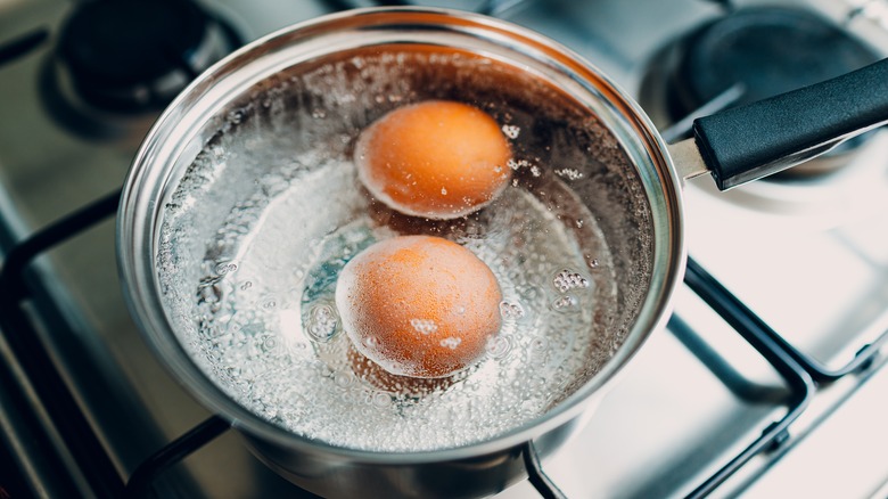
Q: I'm about to grab the brown egg @ 419,305. How wide is it? No need to be exact.
A: ~42mm
Q: Which is closer to the camera if you compare the brown egg @ 419,305 and the burner cap @ 762,55?
A: the brown egg
Q: Let me know the length of the burner cap @ 762,55. No need to be exact.
A: ~71mm
